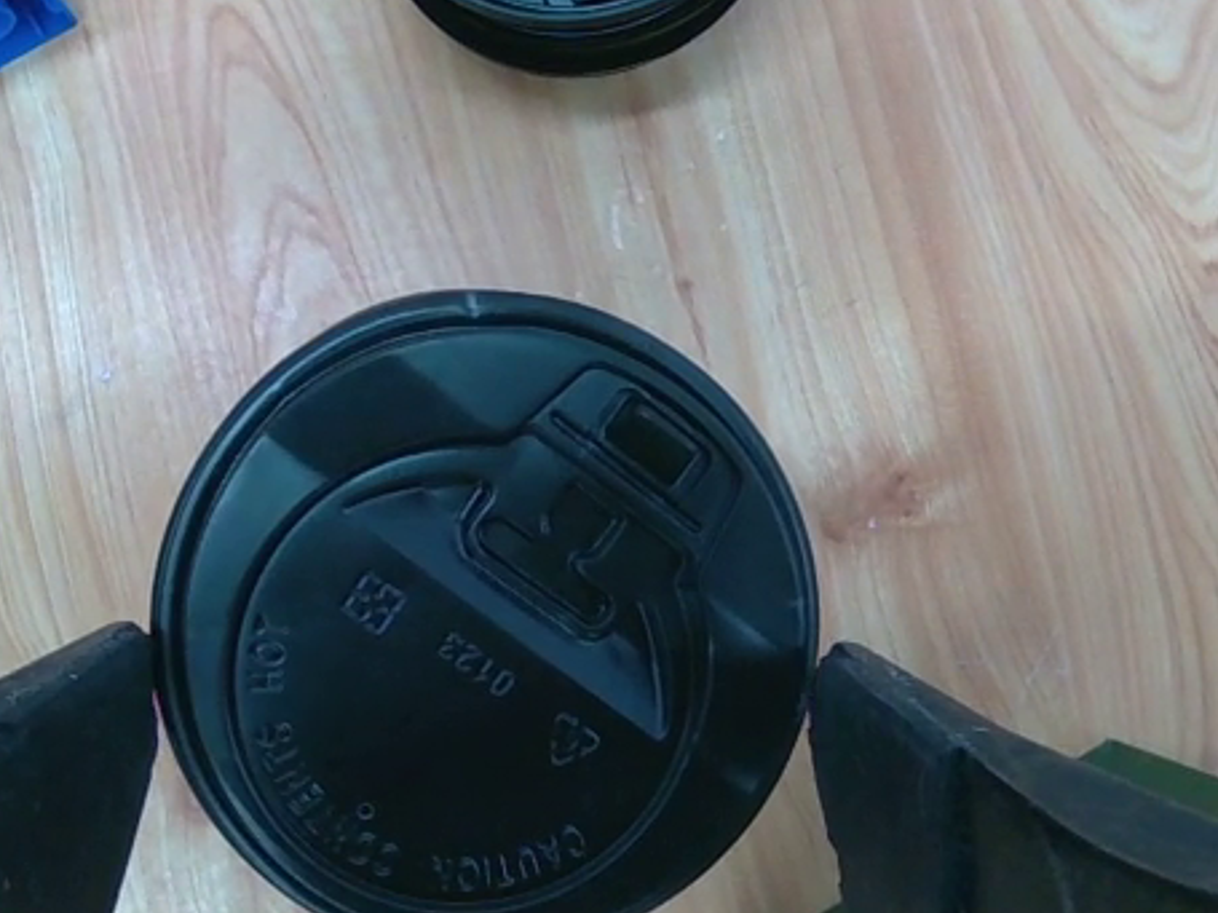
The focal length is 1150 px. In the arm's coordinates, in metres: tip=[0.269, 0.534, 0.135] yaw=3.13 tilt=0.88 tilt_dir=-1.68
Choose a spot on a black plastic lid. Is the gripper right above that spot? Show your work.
Black plastic lid: at (485, 582)
Where the gripper would land: (480, 654)
Offset right in the picture ~ 0.001 m
Offset up in the picture ~ 0.010 m
Picture right, in the arm's axes = (cos(yaw), sin(yaw)) = (cos(3.13), sin(3.13)) = (-1.000, 0.012)
Picture up, in the arm's axes = (-sin(yaw), cos(yaw)) = (-0.012, -1.000)
Move = offset right * picture right + offset up * picture up = 0.001 * (-1.000, 0.012) + 0.010 * (-0.012, -1.000) = (-0.001, -0.010) m
Target = tip + move = (0.269, 0.534) + (-0.001, -0.010) = (0.268, 0.524) m
Distance to move = sqrt((-0.001)**2 + (-0.010)**2) = 0.010 m
Lined up (within 0.02 m)? 0.010 < 0.02, so yes
